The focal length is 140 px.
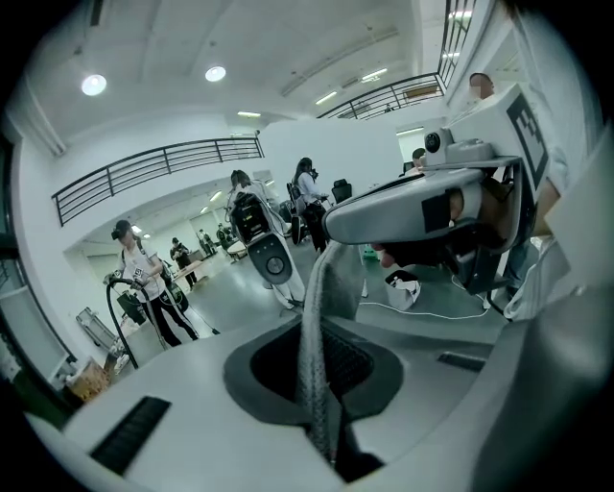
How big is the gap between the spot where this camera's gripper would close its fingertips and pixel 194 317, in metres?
3.04

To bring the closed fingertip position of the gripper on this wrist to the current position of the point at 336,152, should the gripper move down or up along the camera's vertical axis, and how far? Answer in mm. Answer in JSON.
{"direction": "up", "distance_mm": 2283}

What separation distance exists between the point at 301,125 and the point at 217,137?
2.67 m

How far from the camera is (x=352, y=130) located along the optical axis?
2.88 meters

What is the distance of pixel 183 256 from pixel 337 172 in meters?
5.09

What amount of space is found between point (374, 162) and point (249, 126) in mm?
4091

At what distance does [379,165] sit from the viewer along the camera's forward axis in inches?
119.90

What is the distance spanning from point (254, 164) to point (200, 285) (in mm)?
4180

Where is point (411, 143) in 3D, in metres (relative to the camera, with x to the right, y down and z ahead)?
(2.912, -2.772, 3.054)

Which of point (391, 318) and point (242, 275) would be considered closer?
point (391, 318)

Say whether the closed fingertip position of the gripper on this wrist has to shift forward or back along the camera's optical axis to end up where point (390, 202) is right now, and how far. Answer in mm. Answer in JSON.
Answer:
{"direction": "back", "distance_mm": 37}

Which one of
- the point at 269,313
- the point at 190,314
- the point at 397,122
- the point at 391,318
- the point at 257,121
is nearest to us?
the point at 391,318

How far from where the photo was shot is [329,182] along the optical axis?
3.54 m

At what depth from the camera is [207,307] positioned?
2225 mm

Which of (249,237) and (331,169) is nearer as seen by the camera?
(249,237)

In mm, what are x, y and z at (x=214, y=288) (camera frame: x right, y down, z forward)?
(-2094, 1043, 2888)

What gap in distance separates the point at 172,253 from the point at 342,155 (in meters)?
5.61

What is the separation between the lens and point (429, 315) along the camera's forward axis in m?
0.86

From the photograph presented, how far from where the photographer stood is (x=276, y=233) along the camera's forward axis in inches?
48.90

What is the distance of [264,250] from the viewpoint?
48.67 inches

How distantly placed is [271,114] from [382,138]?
368.9 cm

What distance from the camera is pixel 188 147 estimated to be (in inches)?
116.10

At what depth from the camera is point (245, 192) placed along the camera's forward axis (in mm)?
1125

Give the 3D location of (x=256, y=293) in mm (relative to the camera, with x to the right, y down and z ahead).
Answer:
(-787, 798, 2144)

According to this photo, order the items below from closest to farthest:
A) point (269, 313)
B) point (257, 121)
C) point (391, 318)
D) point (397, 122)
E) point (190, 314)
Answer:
point (391, 318)
point (269, 313)
point (190, 314)
point (397, 122)
point (257, 121)

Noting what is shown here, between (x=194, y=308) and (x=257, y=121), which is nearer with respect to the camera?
(x=194, y=308)

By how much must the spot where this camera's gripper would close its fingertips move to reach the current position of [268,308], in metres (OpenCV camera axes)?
(-0.497, 0.786, 1.603)
